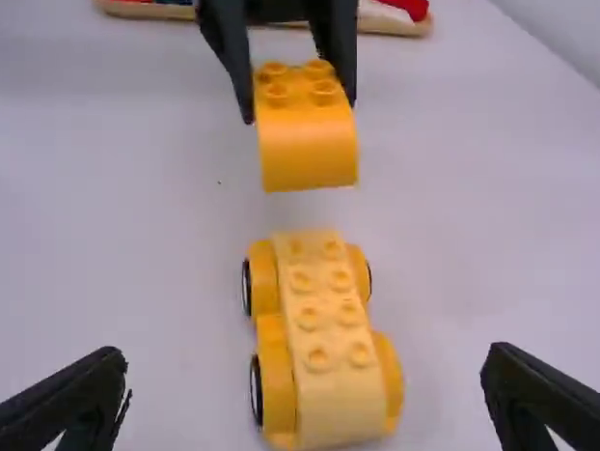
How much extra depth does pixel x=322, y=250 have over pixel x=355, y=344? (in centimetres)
roughly 2.7 centimeters

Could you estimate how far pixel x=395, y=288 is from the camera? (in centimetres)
roughly 21.6 centimeters

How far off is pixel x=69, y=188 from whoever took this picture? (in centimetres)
roughly 22.9 centimeters

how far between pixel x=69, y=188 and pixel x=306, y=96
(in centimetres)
roughly 17.2 centimeters

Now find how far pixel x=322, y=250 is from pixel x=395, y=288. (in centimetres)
roughly 6.5 centimeters

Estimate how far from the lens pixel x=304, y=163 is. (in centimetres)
roughly 12.7 centimeters

